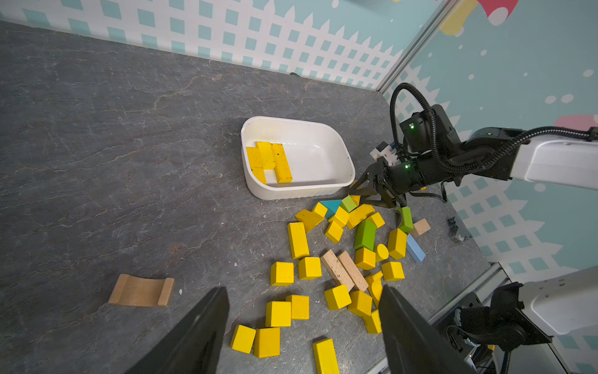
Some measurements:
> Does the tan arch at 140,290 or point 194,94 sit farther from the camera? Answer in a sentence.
Seen from the camera, of the tan arch at 140,290 and point 194,94 the further one is point 194,94.
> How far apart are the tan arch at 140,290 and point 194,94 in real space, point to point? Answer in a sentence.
Measured in 3D, the distance from the tan arch at 140,290 to point 194,94 is 377 mm.
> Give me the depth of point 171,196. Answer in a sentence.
The distance from the camera to point 171,196 is 345 mm.
